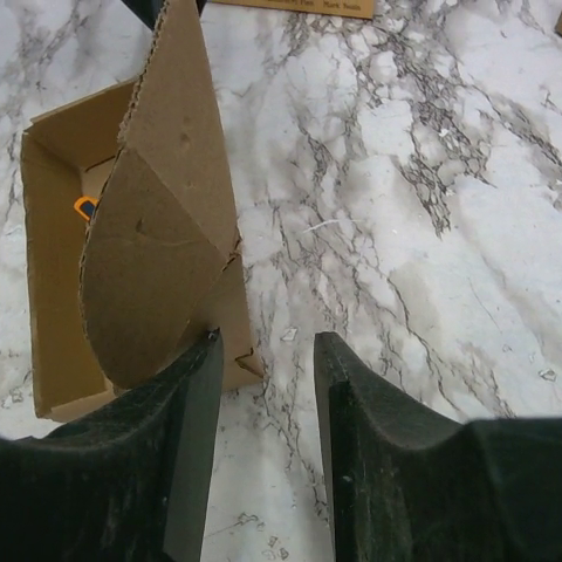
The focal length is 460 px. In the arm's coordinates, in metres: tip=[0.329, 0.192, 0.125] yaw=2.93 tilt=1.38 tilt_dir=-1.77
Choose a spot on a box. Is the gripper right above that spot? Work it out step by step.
Box: pixel (129, 287)
Spot straight below the gripper: (283, 417)
Gap right in the picture: about -0.029 m
Gap up in the picture: about -0.005 m, after correcting for the viewing angle (in raw pixels, the point is above the landing spot)
Picture right, in the arm's axes = (cos(yaw), sin(yaw)) = (cos(2.93), sin(2.93)) = (-0.978, 0.210)
Picture up, in the arm's axes = (-sin(yaw), cos(yaw)) = (-0.210, -0.978)
Move = gap right * picture right + gap up * picture up = -0.029 * (-0.978, 0.210) + (-0.005) * (-0.210, -0.978) = (0.029, -0.001) m
Goal = tip + move = (0.329, 0.192) + (0.029, -0.001) = (0.358, 0.191) m
Length of the move = sqrt(0.029^2 + (-0.001)^2) = 0.029 m
Lined up (within 0.02 m)? 0.029 >= 0.02, so no
